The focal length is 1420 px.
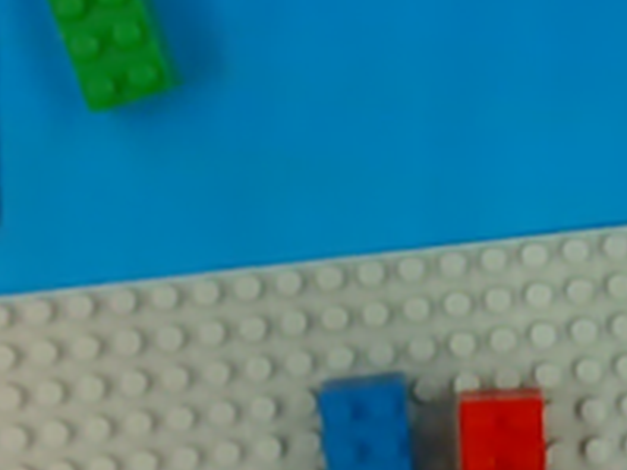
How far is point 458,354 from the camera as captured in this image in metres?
0.278

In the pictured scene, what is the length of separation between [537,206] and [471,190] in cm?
1.3

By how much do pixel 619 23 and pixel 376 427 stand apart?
0.090 m

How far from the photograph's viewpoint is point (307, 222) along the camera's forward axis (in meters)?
0.281

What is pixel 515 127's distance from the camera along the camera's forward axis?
0.896 feet

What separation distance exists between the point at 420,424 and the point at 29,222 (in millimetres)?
85

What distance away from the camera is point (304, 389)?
0.931ft

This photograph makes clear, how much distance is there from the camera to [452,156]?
27.5 centimetres

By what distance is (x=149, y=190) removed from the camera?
11.17 inches

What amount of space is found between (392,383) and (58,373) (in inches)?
2.60

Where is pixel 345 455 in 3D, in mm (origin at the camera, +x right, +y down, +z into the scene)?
(6, 41, 271)

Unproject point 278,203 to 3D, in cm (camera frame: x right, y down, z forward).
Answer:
(-0.7, -0.6, 28.1)

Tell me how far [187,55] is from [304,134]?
2.7 cm

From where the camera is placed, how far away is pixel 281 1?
27.5 cm

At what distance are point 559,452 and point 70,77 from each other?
0.119m

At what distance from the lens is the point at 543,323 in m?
0.275

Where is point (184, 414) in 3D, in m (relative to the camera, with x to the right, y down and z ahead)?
(-0.025, 0.035, 0.286)

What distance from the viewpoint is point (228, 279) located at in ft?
0.928
